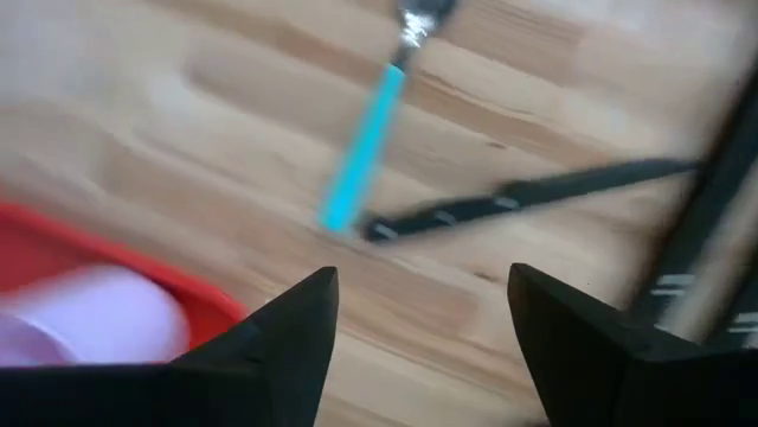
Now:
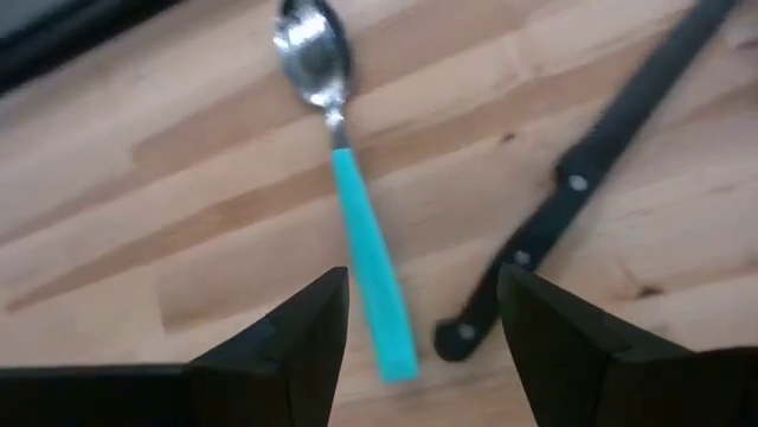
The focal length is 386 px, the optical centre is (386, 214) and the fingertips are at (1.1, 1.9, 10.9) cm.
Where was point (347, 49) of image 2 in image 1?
[454, 1]
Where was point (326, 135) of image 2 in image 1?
[394, 45]
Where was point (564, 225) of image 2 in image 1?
[480, 215]
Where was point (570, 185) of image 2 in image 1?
[497, 200]
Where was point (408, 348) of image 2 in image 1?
[345, 213]
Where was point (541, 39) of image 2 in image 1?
[565, 105]
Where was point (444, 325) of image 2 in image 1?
[379, 220]
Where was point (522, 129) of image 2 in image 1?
[509, 148]
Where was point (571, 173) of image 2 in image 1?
[510, 195]
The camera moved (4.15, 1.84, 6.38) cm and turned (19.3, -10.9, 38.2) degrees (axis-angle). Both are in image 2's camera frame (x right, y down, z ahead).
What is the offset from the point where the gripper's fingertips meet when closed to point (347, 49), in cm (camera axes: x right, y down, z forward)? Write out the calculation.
Same point in image 1: (454, 1)
Lens distortion: small
Without the rotation = (454, 1) rotated by (-19.3, 10.9, -38.2) degrees = (420, 120)
Shift in x = 420 - 347 = 73 px
Pixels from centre = 420 - 386 = 34 px
Depth = (focal length * move right - pixels from centre * move ahead) / shift = (386 * 4.15 - 34 * 6.38) / 73 = (1601.9 - 216.92) / 73 = 1384.98 / 73 = 19.0 cm
Right of the camera = (x - centre x) * depth / focal length = (347 - 386) * 19.0 / 386 = -1.9 cm
Down from the camera = (y - centre y) * depth / focal length = (49 - 214) * 19.0 / 386 = -8.1 cm
Offset = (right, down, depth) - fingertips = (-1.9, -8.1, 19.0) - (1.1, 1.9, 10.9) = (-3.0, -10.0, 8.1) cm
Would closing now pinch that exact spot? no
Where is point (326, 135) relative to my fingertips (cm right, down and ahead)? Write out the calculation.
Same point in image 1: (394, 45)
Lens distortion: small
Without the rotation = (394, 45) rotated by (-19.3, 10.9, -38.2) degrees = (402, 182)
Shift in x = 402 - 326 = 76 px
Pixels from centre = 402 - 386 = 16 px
Depth = (focal length * move right - pixels from centre * move ahead) / shift = (386 * 4.15 - 16 * 6.38) / 76 = (1601.9 - 102.08) / 76 = 1499.82 / 76 = 19.7 cm
Right of the camera = (x - centre x) * depth / focal length = (326 - 386) * 19.7 / 386 = -3.1 cm
Down from the camera = (y - centre y) * depth / focal length = (135 - 214) * 19.7 / 386 = -4.0 cm
Offset = (right, down, depth) - fingertips = (-3.1, -4.0, 19.7) - (1.1, 1.9, 10.9) = (-4.2, -5.9, 8.8) cm
Would closing now pinch that exact spot? no
